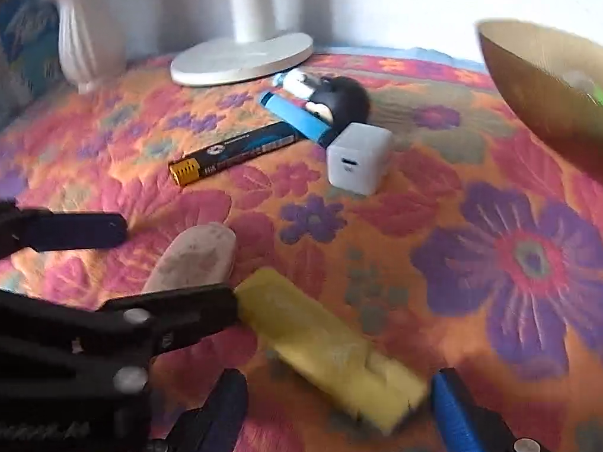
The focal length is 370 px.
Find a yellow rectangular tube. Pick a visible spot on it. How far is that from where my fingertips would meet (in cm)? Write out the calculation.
Where the fingertips would meet: pixel (339, 382), depth ≈ 12.9 cm
Yellow rectangular tube: pixel (326, 342), depth ≈ 11.8 cm
Forward = object depth − fingertip depth = 11.8 − 12.9 = -1.1 cm
Right of the fingertips ≈ -0.4 cm
Down from the fingertips ≈ -1.7 cm
Total distance = √(forward² + right² + down²) = √((-1.1)² + (-0.4)² + (-1.7)²) = 2.1 cm
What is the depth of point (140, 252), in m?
0.16
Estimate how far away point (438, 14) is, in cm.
33.9
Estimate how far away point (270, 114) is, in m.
0.25
